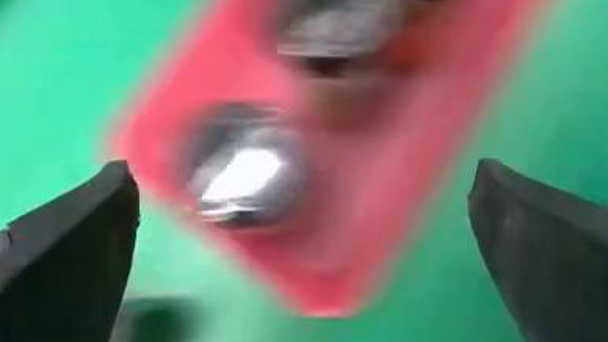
1. Tell me the sideways offset of the small spice container at pixel [337, 24] relative to the end effector. Answer in a sentence.
The left/right displacement of the small spice container at pixel [337, 24] relative to the tool tip is 1.9 centimeters to the right.
2. In the gripper's frame of reference, is the pink tray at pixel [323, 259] up or down from the jaws' axis, and how much? Answer in a sentence.
Looking through the wrist camera, the vertical separation between the gripper's forward line and the pink tray is 11.1 centimeters down.
3. For alignment with the pink tray, would you move the gripper left or right? Answer in a sentence.
The pink tray lies to the gripper's right.
4. I'd like the distance from the camera to the small spice container at pixel [337, 24]. Answer in a sentence.
The small spice container at pixel [337, 24] has a depth from the camera of 18.3 centimeters.
